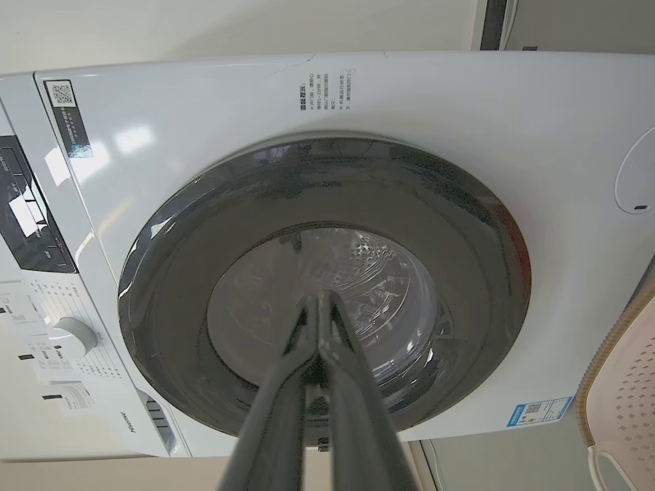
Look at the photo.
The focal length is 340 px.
Which object lies further away from the lens, the basket at (636,382) or the spot at (336,91)?
Answer: basket at (636,382)
Quick sanity check: the spot at (236,214) more than 20 cm out from the camera? (Y/N)
Answer: Y
In the actual world, the basket at (636,382) is how far from the spot at (336,91) (cm)? Number only.
Answer: 42.6
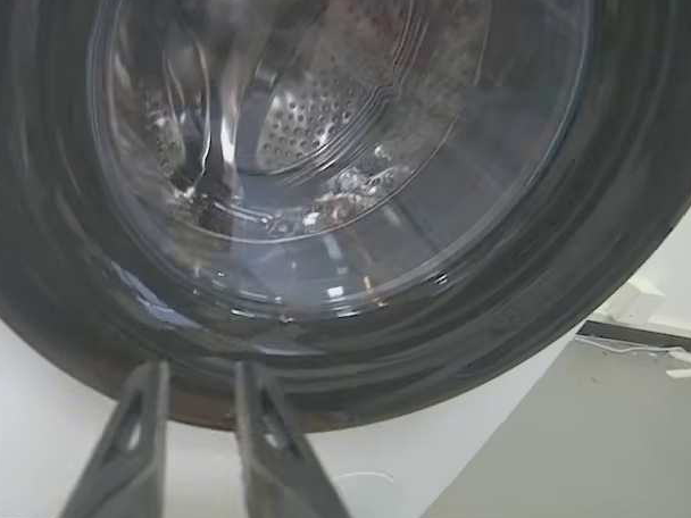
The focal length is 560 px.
Which object lies further away from the lens, the spot at (644,377) or the spot at (249,40)?
Answer: spot at (644,377)
Quick sanity check: the spot at (550,27) more than 50 cm out from the camera? (Y/N)
Answer: N
In the actual world, the spot at (33,515) is how far from the spot at (23,175) (cm)? Number only.
Answer: 35.3
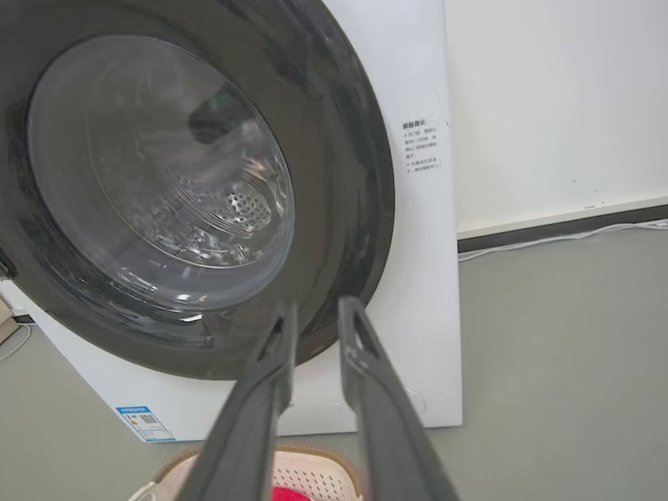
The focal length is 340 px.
Which object lies further away from the lens, the spot at (550,275) or the spot at (312,360)?
Answer: spot at (550,275)
Quick sanity check: the spot at (200,303) more than 20 cm out from the camera? (Y/N)
Answer: Y
In the actual world, the spot at (426,36) is how far from the spot at (115,207) (cm)? Number only.
Answer: 36.6
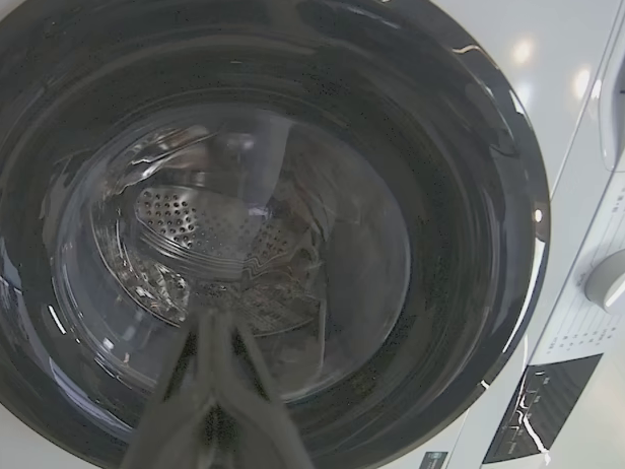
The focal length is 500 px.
Which object lies further away from the lens, the spot at (204,264) or the spot at (613,16)?
Answer: spot at (204,264)
Quick sanity check: the spot at (375,12) more than 10 cm out from the camera? (Y/N)
Answer: Y
In the actual world, the spot at (204,264) is how far from the spot at (147,168) (cm)? Number only.
Answer: 10.9
